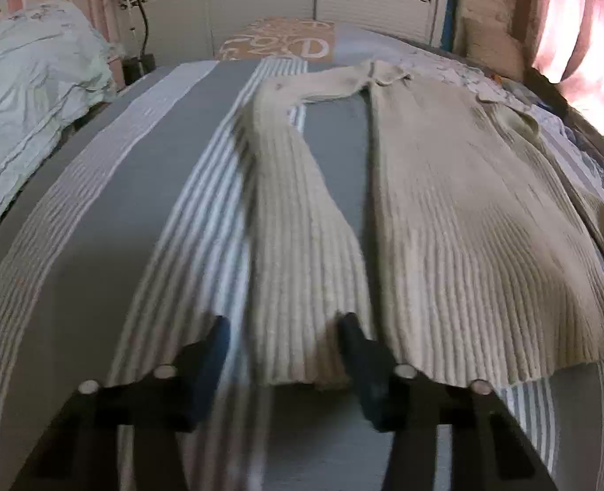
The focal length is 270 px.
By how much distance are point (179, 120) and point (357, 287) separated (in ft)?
0.882

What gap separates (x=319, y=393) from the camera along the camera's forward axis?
4.34 inches

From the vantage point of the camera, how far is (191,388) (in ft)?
0.218

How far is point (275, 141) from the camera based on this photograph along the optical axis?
194 millimetres

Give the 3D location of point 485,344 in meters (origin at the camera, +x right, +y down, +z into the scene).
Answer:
(0.104, 0.054, 0.119)

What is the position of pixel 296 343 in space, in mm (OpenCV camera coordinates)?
(-2, 44, 115)

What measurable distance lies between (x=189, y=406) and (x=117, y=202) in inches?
7.25

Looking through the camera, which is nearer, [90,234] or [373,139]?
[90,234]

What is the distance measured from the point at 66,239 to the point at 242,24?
8.305 ft

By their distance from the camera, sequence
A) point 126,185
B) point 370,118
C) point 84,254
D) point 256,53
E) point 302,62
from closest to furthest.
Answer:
point 84,254 < point 126,185 < point 370,118 < point 302,62 < point 256,53

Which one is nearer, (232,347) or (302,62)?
(232,347)

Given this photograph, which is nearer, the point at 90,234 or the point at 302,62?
the point at 90,234

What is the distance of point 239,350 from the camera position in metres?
0.121

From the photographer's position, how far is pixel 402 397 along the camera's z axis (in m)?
0.068

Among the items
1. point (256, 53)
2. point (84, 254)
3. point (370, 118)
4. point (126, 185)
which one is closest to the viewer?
point (84, 254)

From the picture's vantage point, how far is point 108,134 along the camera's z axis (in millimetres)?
253

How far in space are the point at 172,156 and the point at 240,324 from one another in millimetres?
174

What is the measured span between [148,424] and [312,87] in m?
0.369

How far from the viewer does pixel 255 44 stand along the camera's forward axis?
3.527 ft

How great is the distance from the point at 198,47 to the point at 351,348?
2777 millimetres

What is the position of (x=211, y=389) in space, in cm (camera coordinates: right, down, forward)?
(-3.1, 5.0, 8.0)

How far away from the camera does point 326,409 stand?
105 millimetres

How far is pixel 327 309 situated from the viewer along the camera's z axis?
0.408ft
